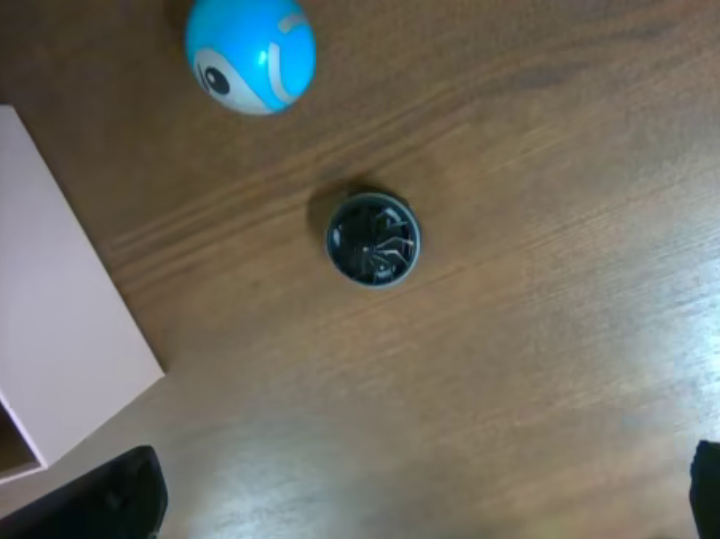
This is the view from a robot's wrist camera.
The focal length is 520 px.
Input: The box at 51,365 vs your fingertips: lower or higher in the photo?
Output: higher
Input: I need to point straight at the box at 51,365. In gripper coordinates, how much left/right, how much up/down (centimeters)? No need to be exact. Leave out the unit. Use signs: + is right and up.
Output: -19, -8
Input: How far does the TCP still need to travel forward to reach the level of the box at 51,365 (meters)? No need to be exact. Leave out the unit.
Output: 0.15
